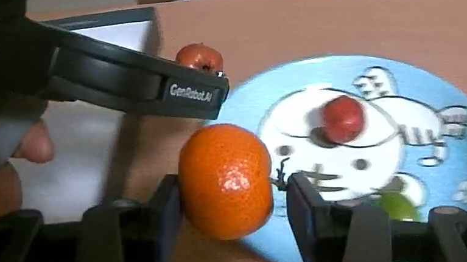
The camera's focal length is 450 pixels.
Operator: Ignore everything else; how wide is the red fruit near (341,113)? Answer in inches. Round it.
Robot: 1 inch
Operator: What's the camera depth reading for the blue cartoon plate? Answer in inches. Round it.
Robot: 12 inches
